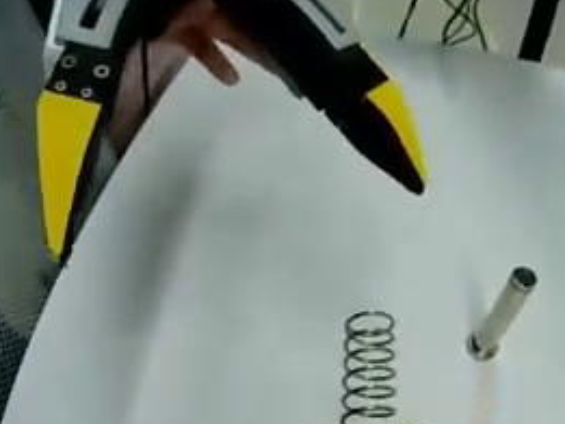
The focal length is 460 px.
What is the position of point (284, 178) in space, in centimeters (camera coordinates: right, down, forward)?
(0.1, -2.2, 30.5)

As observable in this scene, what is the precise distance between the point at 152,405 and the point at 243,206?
13.6 cm

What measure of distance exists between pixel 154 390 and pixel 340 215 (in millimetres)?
151

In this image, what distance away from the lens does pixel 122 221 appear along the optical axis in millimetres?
274

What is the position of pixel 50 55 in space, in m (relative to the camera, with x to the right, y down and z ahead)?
(-0.081, -0.054, 0.137)

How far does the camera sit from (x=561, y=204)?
29.2 centimetres

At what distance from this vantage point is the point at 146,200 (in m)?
0.289

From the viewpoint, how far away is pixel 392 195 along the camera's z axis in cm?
29.4

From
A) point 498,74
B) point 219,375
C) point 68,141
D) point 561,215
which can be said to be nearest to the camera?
point 68,141

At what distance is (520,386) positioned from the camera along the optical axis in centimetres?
19.0

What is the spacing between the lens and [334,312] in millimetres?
226

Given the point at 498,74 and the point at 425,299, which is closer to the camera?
the point at 425,299

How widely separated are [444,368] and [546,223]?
14.6 centimetres

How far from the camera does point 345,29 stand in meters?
0.193

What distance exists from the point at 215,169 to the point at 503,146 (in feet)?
0.753

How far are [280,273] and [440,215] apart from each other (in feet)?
0.370

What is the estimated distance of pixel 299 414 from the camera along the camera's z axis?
185 mm

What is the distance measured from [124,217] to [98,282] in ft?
0.168

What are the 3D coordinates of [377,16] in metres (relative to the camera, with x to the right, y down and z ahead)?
(0.534, -1.176, 2.522)

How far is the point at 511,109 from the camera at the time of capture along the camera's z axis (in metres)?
0.396

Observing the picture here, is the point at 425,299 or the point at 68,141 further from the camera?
the point at 425,299

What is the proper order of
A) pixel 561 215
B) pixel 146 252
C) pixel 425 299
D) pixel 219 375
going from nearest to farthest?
pixel 219 375, pixel 425 299, pixel 146 252, pixel 561 215

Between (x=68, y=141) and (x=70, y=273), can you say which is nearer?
(x=68, y=141)
